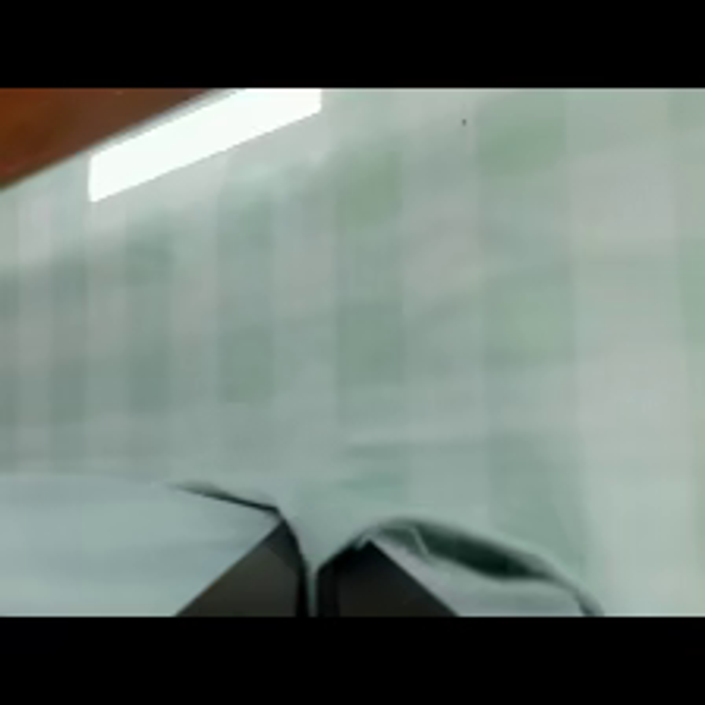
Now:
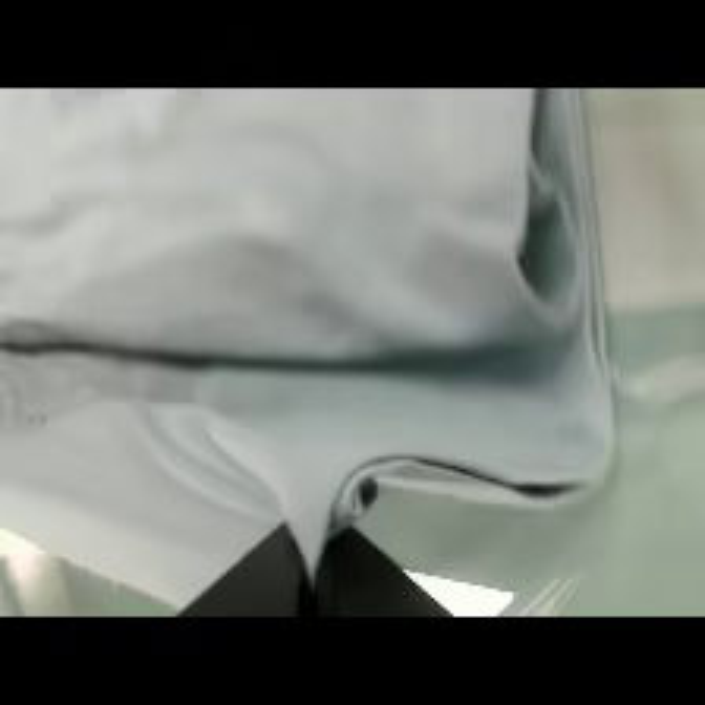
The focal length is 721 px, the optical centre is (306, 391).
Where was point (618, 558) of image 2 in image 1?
out of view
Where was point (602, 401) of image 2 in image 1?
out of view
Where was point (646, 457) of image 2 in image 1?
out of view
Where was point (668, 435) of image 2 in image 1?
out of view
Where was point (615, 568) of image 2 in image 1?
out of view
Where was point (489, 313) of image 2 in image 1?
out of view
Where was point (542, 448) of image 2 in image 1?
out of view
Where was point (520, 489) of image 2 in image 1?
out of view
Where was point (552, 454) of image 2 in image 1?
out of view
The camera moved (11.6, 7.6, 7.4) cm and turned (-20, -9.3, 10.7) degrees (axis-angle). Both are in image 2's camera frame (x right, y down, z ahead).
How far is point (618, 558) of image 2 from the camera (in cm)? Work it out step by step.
In image 1: out of view, so can't triangulate
Depth by eye ≈ 22.0 cm
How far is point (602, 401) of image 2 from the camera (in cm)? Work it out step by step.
In image 1: out of view, so can't triangulate
Depth by eye ≈ 20.9 cm
